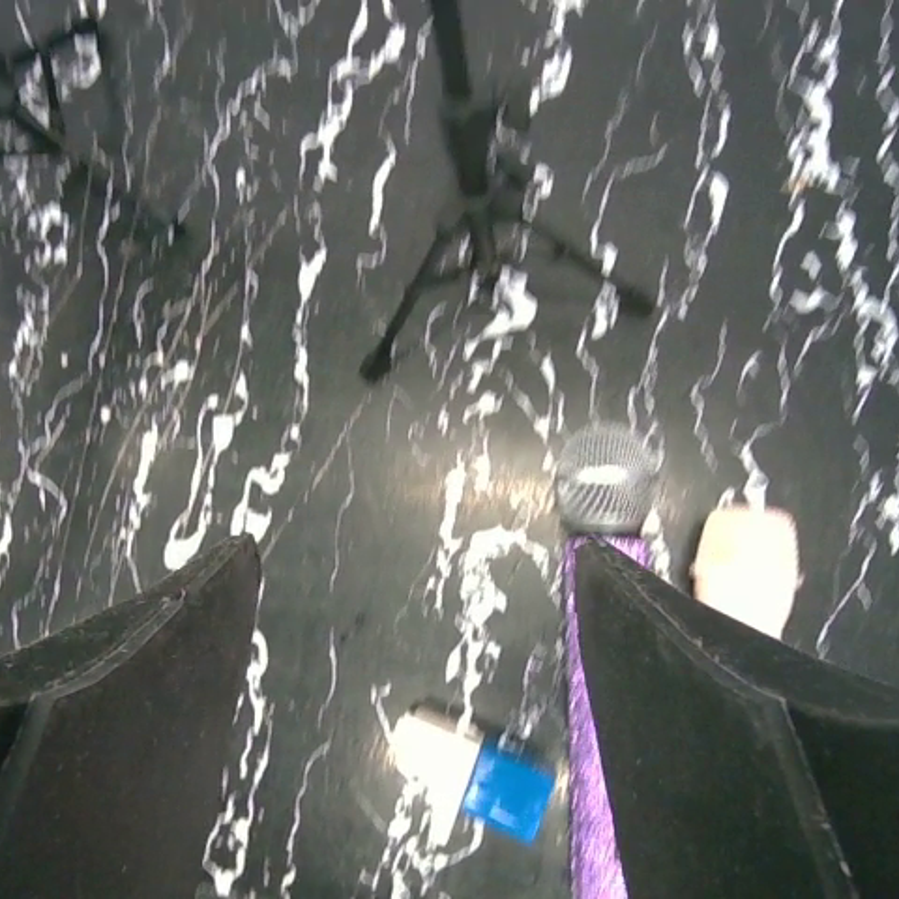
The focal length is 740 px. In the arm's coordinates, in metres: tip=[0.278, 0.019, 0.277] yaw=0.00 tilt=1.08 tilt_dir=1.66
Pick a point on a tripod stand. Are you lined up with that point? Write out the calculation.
Tripod stand: at (491, 176)
Spot straight below the gripper: (497, 592)
Error right in the image: about 0.009 m
Error up in the image: about 0.177 m
Image right, in the arm's axes = (cos(yaw), sin(yaw)) = (cos(0.00), sin(0.00)) = (1.000, 0.000)
Image up, in the arm's axes = (-sin(yaw), cos(yaw)) = (0.000, 1.000)
Move = error right * image right + error up * image up = 0.009 * (1.000, 0.000) + 0.177 * (0.000, 1.000) = (0.009, 0.177) m
New position = tip + move = (0.278, 0.019) + (0.009, 0.177) = (0.287, 0.196) m
Distance to move = sqrt(0.009^2 + 0.177^2) = 0.177 m
Lined up (within 0.02 m)? 0.177 >= 0.02, so no
